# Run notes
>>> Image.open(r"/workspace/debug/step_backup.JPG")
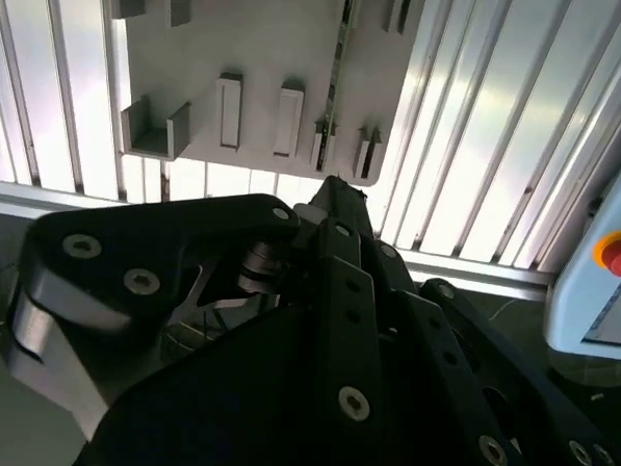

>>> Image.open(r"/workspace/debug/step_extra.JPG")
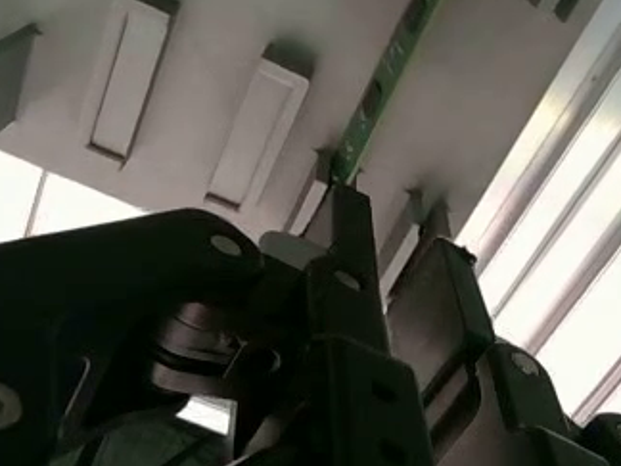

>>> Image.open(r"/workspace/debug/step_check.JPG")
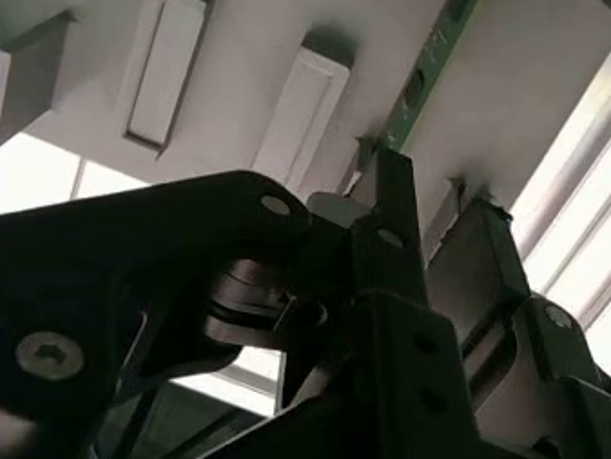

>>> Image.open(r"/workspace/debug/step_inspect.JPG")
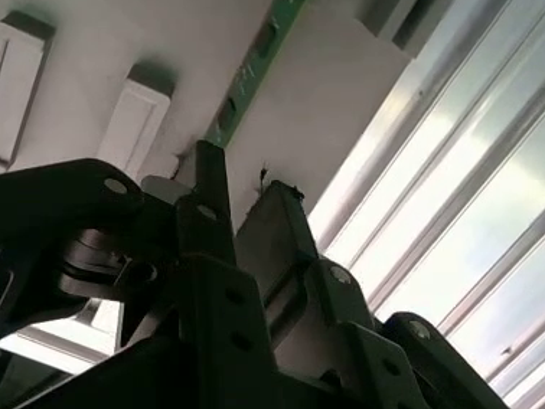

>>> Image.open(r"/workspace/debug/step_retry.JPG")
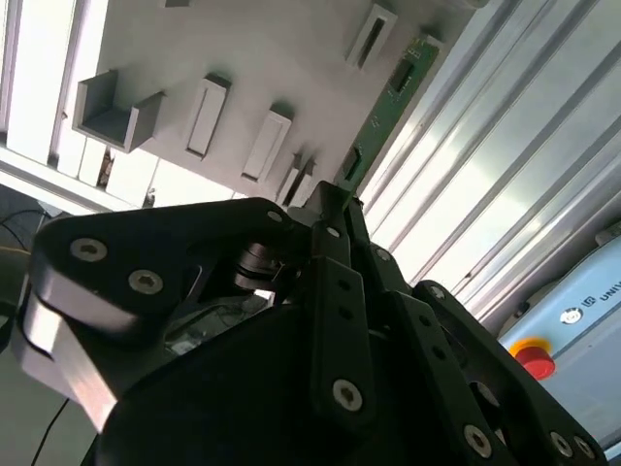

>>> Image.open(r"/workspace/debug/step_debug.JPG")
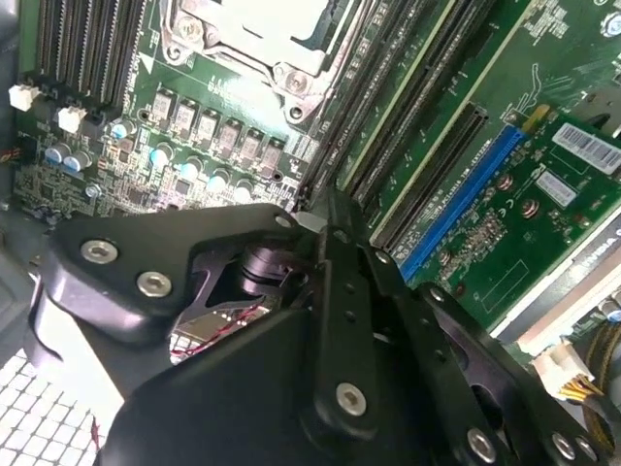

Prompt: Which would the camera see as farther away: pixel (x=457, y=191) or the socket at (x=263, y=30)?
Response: pixel (x=457, y=191)

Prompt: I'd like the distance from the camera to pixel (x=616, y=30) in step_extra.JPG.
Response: 25.1 centimeters

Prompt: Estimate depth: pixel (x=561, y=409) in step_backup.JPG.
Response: 8.9 centimeters

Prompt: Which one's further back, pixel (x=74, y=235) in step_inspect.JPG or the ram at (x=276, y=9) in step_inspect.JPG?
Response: the ram at (x=276, y=9) in step_inspect.JPG

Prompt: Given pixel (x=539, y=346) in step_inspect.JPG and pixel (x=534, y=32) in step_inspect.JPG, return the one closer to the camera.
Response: pixel (x=534, y=32) in step_inspect.JPG

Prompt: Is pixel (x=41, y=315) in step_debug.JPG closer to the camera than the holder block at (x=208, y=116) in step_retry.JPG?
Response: yes

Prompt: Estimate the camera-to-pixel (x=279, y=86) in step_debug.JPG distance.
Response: 15.9 centimeters

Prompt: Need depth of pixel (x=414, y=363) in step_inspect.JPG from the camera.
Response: 11.5 centimeters

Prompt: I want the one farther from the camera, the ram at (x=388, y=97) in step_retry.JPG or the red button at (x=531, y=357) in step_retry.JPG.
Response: the red button

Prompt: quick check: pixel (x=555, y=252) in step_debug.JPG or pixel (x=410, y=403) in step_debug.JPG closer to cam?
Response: pixel (x=410, y=403) in step_debug.JPG

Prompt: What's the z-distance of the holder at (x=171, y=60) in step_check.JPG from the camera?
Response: 23.3 centimeters

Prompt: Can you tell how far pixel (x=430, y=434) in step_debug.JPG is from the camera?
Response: 6.8 centimeters

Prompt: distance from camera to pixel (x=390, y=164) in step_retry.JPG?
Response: 29.7 centimeters

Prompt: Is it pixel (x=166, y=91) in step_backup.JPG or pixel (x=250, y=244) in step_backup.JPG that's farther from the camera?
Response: pixel (x=166, y=91) in step_backup.JPG

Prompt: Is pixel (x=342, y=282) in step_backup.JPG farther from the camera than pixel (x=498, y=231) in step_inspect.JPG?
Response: no

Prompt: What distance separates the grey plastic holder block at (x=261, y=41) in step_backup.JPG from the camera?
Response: 29.4 centimeters

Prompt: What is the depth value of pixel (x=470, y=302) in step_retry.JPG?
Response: 36.4 centimeters

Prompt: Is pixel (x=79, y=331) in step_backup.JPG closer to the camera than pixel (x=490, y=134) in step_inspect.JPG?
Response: yes

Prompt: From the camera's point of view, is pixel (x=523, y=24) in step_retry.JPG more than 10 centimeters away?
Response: yes

